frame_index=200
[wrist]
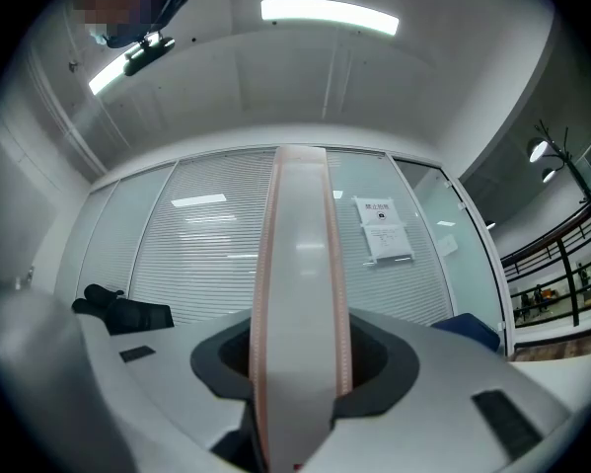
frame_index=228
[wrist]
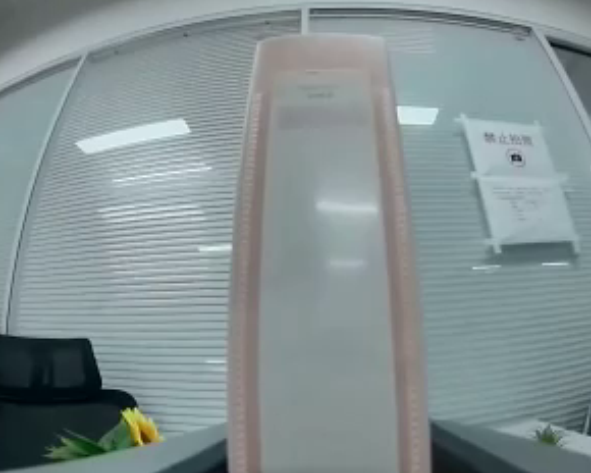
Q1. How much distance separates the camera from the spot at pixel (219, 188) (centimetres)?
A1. 93 centimetres

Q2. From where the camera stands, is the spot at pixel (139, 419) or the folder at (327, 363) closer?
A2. the folder at (327, 363)

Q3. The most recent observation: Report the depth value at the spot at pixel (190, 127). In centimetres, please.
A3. 103 centimetres

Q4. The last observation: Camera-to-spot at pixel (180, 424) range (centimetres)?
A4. 70 centimetres

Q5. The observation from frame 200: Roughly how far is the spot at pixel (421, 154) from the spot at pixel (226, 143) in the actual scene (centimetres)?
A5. 226 centimetres

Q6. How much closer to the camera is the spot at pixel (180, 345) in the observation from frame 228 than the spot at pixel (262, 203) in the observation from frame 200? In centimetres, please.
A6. 20 centimetres

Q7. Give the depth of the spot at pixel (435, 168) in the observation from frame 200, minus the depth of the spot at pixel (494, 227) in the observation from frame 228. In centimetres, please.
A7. 60 centimetres

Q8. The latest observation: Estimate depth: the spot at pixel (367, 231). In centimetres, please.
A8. 9 centimetres

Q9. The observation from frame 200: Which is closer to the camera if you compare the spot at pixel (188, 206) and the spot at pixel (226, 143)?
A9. the spot at pixel (188, 206)

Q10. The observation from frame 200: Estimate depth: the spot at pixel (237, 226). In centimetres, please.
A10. 89 centimetres

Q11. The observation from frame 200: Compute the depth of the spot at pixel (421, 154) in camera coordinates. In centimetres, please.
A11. 135 centimetres

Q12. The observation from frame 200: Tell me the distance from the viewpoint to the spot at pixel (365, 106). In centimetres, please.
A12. 151 centimetres

